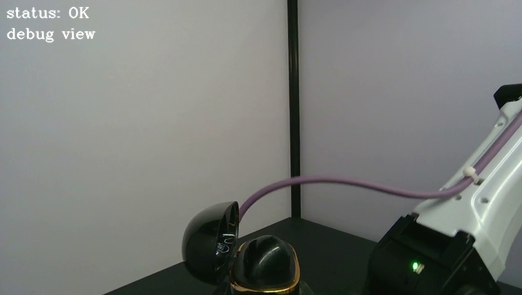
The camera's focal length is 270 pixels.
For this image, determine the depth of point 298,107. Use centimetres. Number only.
104.7
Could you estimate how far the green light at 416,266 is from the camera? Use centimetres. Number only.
20.7
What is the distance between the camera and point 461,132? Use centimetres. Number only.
68.3
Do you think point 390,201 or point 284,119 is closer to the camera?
point 390,201
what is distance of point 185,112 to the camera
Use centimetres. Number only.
75.3
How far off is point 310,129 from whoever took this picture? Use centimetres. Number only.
102.7
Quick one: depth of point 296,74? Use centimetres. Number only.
103.1
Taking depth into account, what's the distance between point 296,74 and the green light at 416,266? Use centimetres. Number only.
90.8
